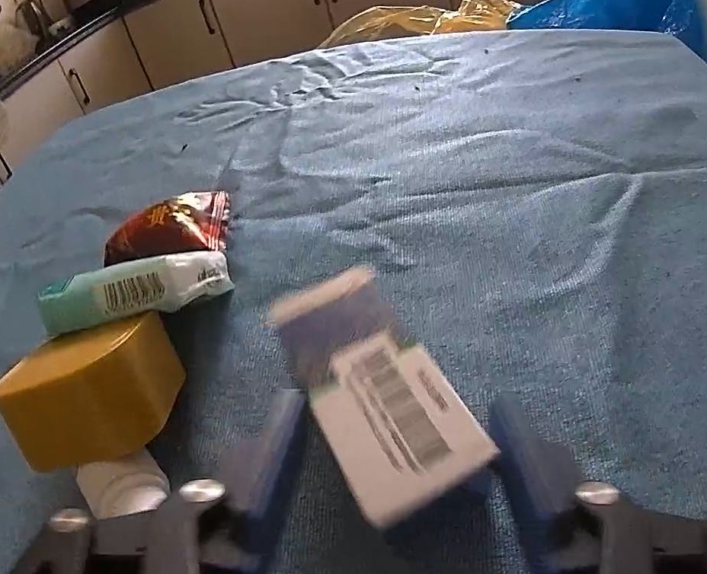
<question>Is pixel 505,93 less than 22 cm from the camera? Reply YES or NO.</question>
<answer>NO</answer>
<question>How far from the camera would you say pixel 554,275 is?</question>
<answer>17 cm</answer>
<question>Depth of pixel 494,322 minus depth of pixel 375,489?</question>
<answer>7 cm</answer>
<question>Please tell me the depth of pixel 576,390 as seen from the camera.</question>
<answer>14 cm</answer>
